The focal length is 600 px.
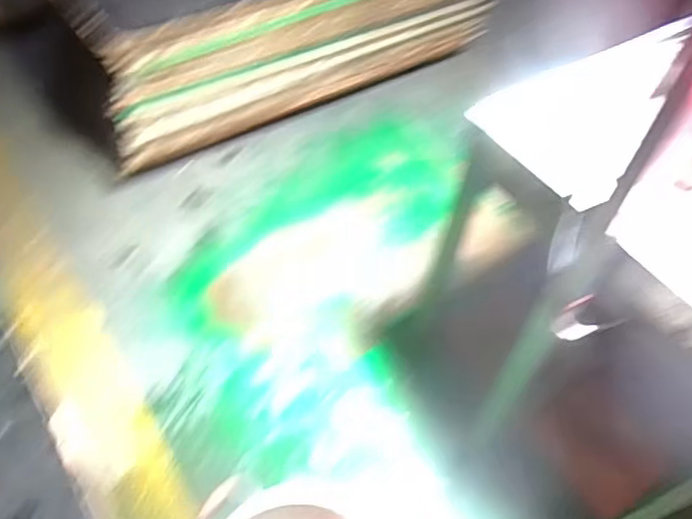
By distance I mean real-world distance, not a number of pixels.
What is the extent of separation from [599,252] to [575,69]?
345 mm

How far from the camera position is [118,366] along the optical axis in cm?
133.3

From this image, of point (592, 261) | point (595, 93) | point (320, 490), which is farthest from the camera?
point (320, 490)

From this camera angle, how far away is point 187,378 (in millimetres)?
1355

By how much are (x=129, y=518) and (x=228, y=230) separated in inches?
28.69

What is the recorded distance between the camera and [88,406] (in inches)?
48.69

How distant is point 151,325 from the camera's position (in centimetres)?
143.3

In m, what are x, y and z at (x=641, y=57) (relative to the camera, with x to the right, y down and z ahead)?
(0.439, -0.300, 0.863)

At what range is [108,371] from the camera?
1318 millimetres

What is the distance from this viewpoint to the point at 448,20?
5.938 ft

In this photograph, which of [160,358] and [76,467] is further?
[160,358]

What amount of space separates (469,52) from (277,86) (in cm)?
72.6

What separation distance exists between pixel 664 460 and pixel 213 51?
54.47 inches

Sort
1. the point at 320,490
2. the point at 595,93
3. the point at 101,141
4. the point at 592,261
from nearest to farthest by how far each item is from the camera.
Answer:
the point at 592,261 < the point at 595,93 < the point at 320,490 < the point at 101,141

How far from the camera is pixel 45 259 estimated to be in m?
1.497

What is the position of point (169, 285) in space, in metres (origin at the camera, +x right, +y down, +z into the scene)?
(-0.436, 0.060, 1.521)

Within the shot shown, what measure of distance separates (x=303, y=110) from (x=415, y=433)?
1012 mm

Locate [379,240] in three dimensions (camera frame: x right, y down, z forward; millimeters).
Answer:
(94, -55, 1639)

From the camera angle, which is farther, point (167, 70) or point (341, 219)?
point (341, 219)

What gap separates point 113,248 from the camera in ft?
5.039

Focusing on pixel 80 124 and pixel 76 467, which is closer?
pixel 76 467

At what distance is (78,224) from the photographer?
155.2 cm

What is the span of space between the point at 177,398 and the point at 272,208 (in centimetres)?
59.2
